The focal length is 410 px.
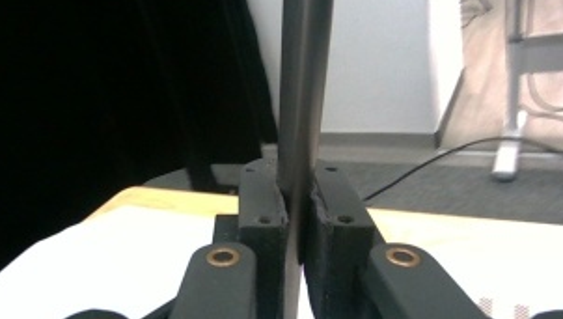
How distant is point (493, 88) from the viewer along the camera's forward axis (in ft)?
7.035

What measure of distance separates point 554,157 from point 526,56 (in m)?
0.385

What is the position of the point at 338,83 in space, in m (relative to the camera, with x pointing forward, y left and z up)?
(1.846, -0.251, 0.341)

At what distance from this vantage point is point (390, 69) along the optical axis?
172.8 cm

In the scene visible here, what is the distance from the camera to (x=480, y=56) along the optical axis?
8.438 ft

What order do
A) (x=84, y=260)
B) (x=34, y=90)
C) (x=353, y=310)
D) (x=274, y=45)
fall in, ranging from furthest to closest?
(x=274, y=45) > (x=34, y=90) > (x=84, y=260) > (x=353, y=310)

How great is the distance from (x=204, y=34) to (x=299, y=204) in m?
1.401

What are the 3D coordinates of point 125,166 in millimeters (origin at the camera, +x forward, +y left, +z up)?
(1584, 625, -30)

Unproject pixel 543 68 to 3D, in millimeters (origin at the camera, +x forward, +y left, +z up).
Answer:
(1570, -965, 337)

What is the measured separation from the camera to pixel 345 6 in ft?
5.476

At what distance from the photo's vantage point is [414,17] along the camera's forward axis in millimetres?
1595

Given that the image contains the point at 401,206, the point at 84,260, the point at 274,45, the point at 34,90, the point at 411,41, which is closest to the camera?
the point at 84,260

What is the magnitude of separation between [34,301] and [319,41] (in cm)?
49.6

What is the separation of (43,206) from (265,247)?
146.4cm

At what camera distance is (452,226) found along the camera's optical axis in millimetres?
427

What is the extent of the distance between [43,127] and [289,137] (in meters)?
1.446

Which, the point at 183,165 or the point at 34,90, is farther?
the point at 183,165

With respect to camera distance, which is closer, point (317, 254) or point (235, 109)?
point (317, 254)

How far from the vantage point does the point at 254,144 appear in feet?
5.097

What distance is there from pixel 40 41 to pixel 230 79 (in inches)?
24.86

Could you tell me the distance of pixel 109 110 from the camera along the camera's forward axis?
1508 millimetres

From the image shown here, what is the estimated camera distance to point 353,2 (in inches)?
64.91
